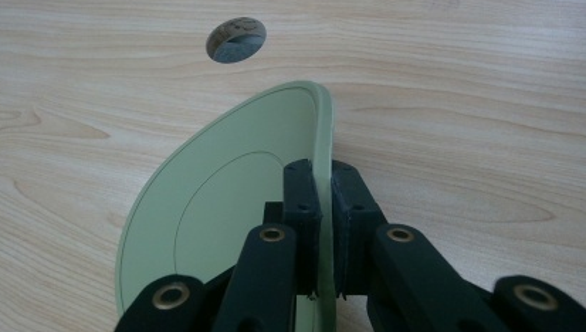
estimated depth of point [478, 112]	7.1 inches.
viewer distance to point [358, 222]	3.0 inches.
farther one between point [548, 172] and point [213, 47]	Point [213, 47].
